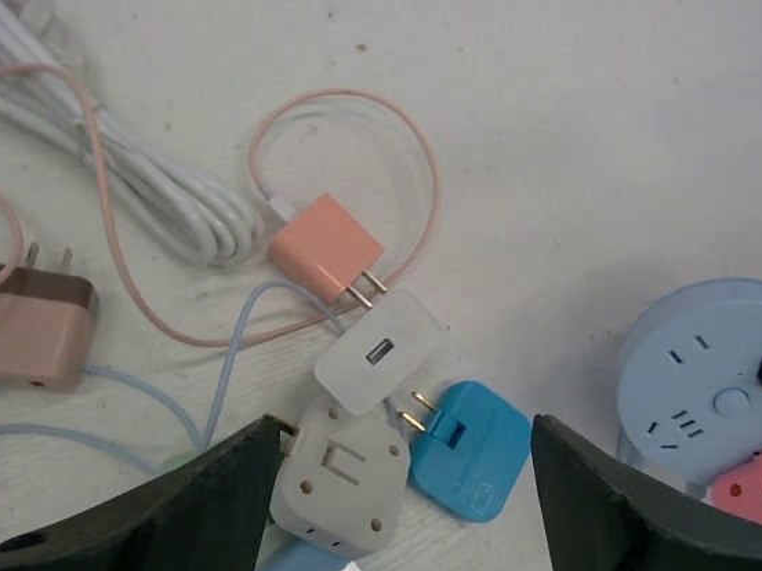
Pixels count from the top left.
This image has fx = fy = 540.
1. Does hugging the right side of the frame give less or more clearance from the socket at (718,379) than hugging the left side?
Less.
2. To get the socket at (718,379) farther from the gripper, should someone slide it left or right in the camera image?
Right.
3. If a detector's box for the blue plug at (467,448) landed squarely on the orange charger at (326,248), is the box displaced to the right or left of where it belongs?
Left.
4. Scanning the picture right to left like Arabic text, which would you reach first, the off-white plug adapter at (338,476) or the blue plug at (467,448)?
The blue plug.
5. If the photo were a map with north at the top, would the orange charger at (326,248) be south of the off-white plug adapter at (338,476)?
No.
